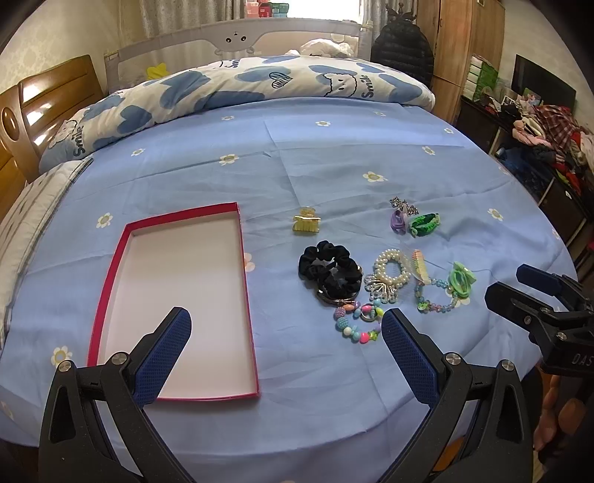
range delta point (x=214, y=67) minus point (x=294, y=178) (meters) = 0.307
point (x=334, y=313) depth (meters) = 0.257
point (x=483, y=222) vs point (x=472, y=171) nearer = point (x=483, y=222)
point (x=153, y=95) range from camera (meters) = 0.636
